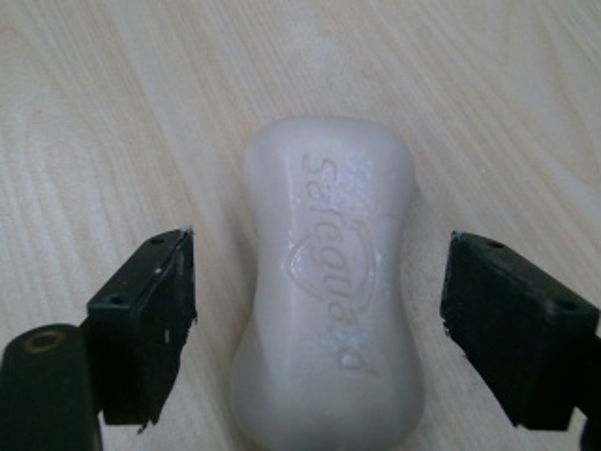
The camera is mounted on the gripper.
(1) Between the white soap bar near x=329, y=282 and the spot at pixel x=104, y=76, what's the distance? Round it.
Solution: Roughly 11 centimetres in a straight line.
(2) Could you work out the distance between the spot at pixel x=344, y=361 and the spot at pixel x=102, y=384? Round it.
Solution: About 6 centimetres apart.
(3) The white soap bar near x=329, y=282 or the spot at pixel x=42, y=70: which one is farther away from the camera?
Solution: The more distant is the spot at pixel x=42, y=70.
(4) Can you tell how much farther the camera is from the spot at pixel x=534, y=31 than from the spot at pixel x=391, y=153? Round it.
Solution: Something like 5 centimetres.
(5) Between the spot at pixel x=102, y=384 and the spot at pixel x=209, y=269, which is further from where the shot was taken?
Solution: The spot at pixel x=209, y=269 is the farther one.
